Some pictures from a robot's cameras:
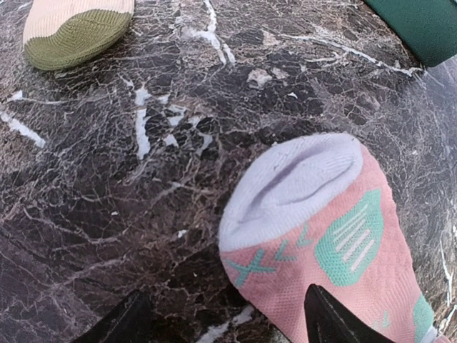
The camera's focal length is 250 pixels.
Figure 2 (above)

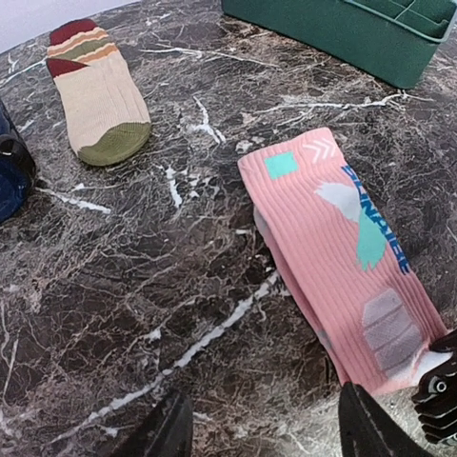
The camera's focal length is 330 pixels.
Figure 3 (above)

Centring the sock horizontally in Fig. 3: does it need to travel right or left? right
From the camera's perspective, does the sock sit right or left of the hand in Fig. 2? right
